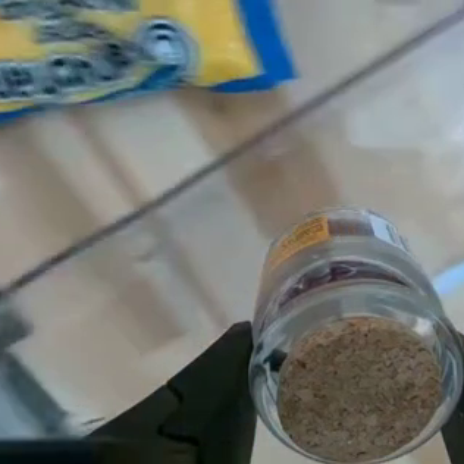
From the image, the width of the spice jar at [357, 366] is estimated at 39 millimetres.
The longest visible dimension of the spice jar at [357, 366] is 56 millimetres.
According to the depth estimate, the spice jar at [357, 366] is 83 millimetres from the camera.
